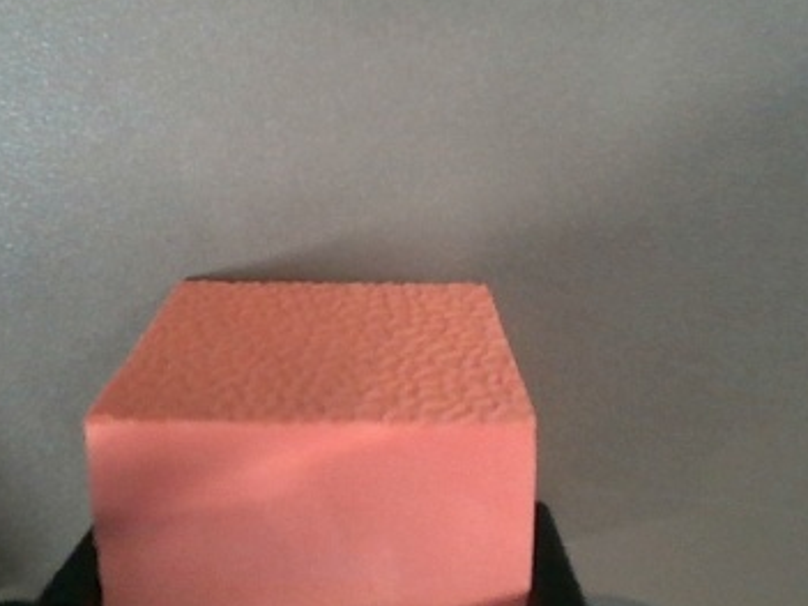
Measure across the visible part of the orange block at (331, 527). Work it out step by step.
Physical size: about 5.8 cm
Opposite edges: (95, 527), (530, 527)
Apparent size = 530 - 95 = 435 px
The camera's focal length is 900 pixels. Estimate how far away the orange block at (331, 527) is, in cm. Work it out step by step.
Distance from the camera = focal length * physical size / apparent size = 900 * 5.8 / 435 = 12.0 cm
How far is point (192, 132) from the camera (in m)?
0.16
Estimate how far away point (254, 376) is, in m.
0.13
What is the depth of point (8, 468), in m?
0.18
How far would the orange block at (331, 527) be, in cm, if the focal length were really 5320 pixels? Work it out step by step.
Distance from the camera = focal length * physical size / apparent size = 5320 * 5.8 / 435 = 70.9 cm
